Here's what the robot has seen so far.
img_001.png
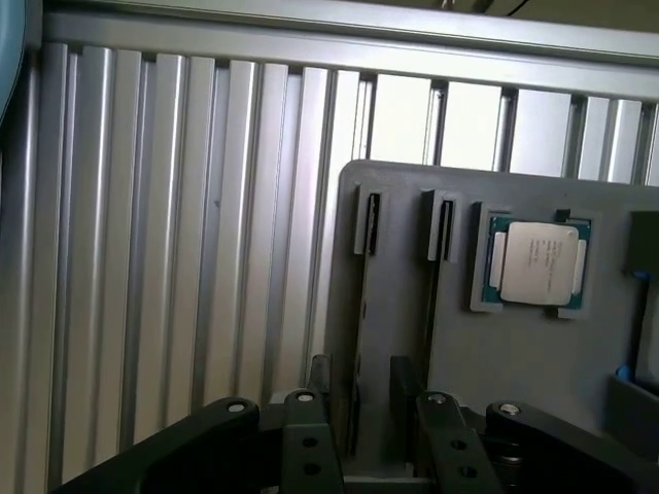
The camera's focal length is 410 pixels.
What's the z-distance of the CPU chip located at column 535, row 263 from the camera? It's 20.8 cm away.
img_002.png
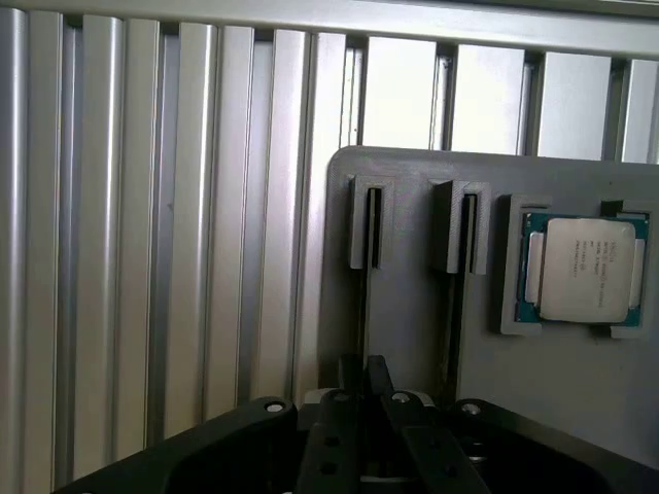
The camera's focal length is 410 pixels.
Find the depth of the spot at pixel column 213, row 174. That's 17.7 cm.
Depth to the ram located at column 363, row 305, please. 16.6 cm.
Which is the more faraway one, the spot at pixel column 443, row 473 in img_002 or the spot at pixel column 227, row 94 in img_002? Probably the spot at pixel column 227, row 94 in img_002.
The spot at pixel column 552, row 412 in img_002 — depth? I'd estimate 17.9 cm.
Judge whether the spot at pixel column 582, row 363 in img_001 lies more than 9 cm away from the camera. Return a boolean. True
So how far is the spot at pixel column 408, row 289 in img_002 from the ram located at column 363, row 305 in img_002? About 2.2 cm, straight-line.
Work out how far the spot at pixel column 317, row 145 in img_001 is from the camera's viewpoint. Roughly 22.6 cm.
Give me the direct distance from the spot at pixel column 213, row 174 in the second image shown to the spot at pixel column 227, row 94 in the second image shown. Somewhere around 3.5 cm.
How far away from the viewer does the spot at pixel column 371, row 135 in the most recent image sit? The spot at pixel column 371, row 135 in the most recent image sits about 17.7 cm away.
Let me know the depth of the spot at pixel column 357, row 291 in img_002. It's 17.6 cm away.
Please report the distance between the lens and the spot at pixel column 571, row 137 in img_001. Close to 23.0 cm.
